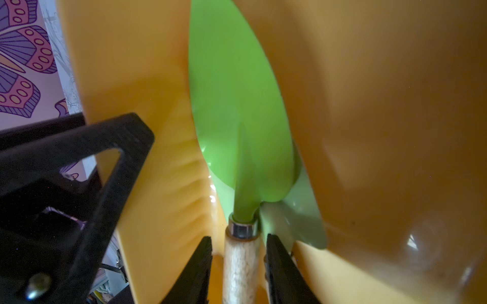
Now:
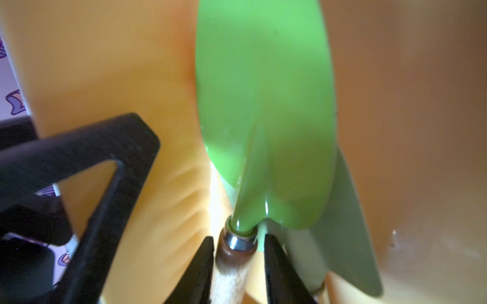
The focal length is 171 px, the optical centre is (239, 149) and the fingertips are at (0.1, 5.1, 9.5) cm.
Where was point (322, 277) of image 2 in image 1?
[291, 245]
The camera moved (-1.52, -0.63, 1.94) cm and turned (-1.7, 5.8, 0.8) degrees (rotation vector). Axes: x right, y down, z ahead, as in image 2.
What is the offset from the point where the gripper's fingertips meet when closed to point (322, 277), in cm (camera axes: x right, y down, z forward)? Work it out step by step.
Same point in image 1: (291, 245)
Lens distortion: small
With the camera's turn undone = (291, 245) rotated by (1.7, -5.8, -0.8) degrees = (273, 236)
Parallax in x = 273 - 322 = -49 px
Pixels from centre = 273 - 239 = 34 px
Depth = (focal length · move right - pixels from centre · move ahead) / parallax = (171 · (-1.52) - 34 · 1.94) / (-49) = (-259.92 - 65.96) / (-49) = -325.88 / (-49) = 6.7 cm
Right of the camera ≈ 3.2 cm
Down from the camera ≈ 4.7 cm
Offset = (right, down, depth) - fingertips = (3.2, 4.7, 6.7) - (0.1, 5.1, 9.5) = (3.1, -0.4, -2.8) cm
Would the fingertips close on that exact spot? maybe
